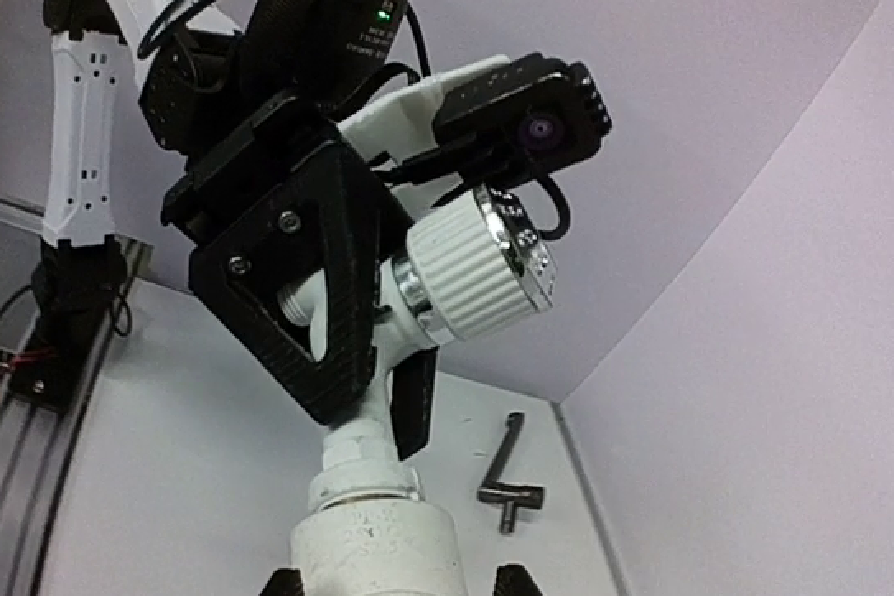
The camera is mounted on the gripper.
If the only one of the fitting at (389, 583) and the tap at (471, 280) left unmoved is the one nearest the lens, is the tap at (471, 280) left unmoved? Answer: No
Compared with the tap at (471, 280), does the fitting at (389, 583) have more room between it and the photo's bottom edge? Answer: No
